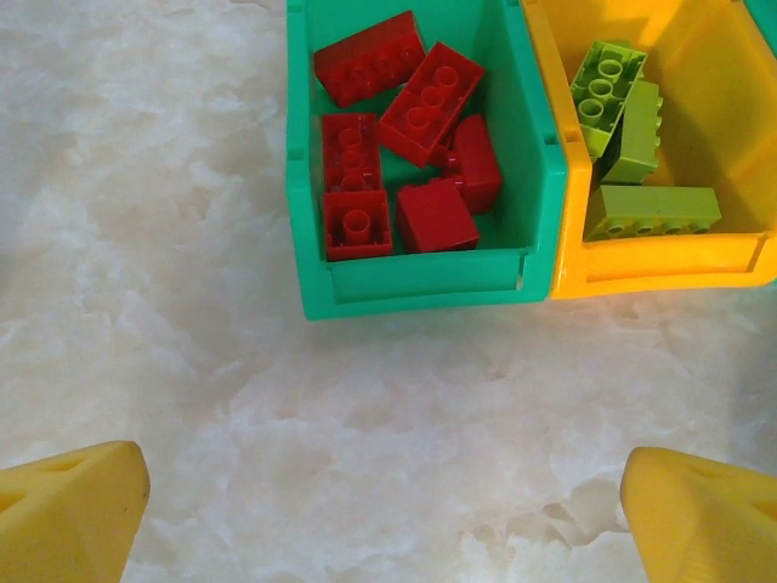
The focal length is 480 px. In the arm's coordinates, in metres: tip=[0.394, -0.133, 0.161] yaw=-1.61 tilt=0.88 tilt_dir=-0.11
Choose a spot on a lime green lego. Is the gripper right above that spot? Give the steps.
Lime green lego: at (622, 211)
Spot straight below the gripper: (356, 492)
Offset right in the image ≈ 0.135 m
Offset up in the image ≈ 0.136 m
Image right, in the arm's axes = (cos(yaw), sin(yaw)) = (cos(-1.61), sin(-1.61)) = (-0.039, -0.999)
Image up, in the arm's axes = (-sin(yaw), cos(yaw)) = (0.999, -0.039)
Move = offset right × image right + offset up × image up = 0.135 × (-0.039, -0.999) + 0.136 × (0.999, -0.039) = (0.131, -0.140) m
Target = tip + move = (0.394, -0.133) + (0.131, -0.140) = (0.525, -0.273) m
Distance to move = √(0.131² + (-0.140)²) = 0.192 m
Lined up (within 0.02 m)? 0.192 ≥ 0.02, so no
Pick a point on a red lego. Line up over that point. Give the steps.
Red lego: at (376, 60)
Spot straight below the gripper: (356, 492)
Offset right in the image ≈ 0.003 m
Offset up in the image ≈ 0.226 m
Image right, in the arm's axes = (cos(yaw), sin(yaw)) = (cos(-1.61), sin(-1.61)) = (-0.039, -0.999)
Image up, in the arm's axes = (-sin(yaw), cos(yaw)) = (0.999, -0.039)
Move = offset right × image right + offset up × image up = 0.003 × (-0.039, -0.999) + 0.226 × (0.999, -0.039) = (0.226, -0.012) m
Target = tip + move = (0.394, -0.133) + (0.226, -0.012) = (0.620, -0.145) m
Distance to move = √(0.226² + (-0.012)²) = 0.226 m
Already lined up (within 0.02 m)? 0.226 ≥ 0.02, so no
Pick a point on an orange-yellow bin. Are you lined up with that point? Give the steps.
Orange-yellow bin: at (710, 63)
Spot straight below the gripper: (356, 492)
Offset right in the image ≈ 0.189 m
Offset up in the image ≈ 0.221 m
Image right, in the arm's axes = (cos(yaw), sin(yaw)) = (cos(-1.61), sin(-1.61)) = (-0.039, -0.999)
Image up, in the arm's axes = (-sin(yaw), cos(yaw)) = (0.999, -0.039)
Move = offset right × image right + offset up × image up = 0.189 × (-0.039, -0.999) + 0.221 × (0.999, -0.039) = (0.213, -0.197) m
Target = tip + move = (0.394, -0.133) + (0.213, -0.197) = (0.607, -0.330) m
Distance to move = √(0.213² + (-0.197)²) = 0.290 m
Lined up (within 0.02 m)? 0.290 ≥ 0.02, so no
